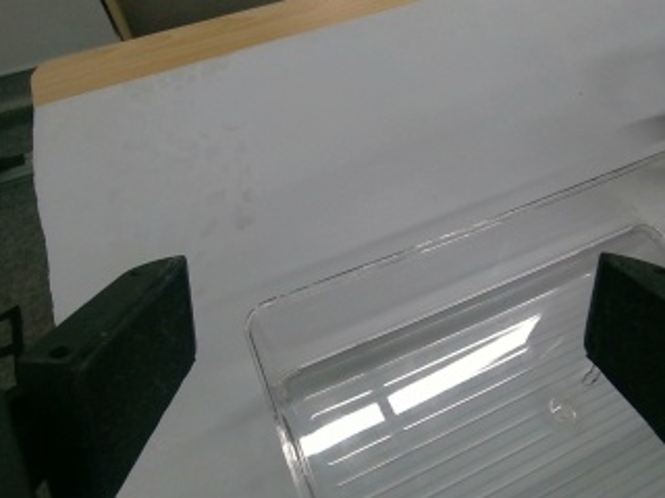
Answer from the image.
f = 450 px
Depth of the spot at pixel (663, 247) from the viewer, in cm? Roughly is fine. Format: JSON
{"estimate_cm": 27}
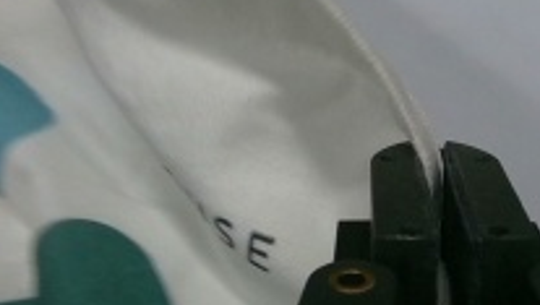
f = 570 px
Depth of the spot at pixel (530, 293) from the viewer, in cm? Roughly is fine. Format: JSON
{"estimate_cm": 6}
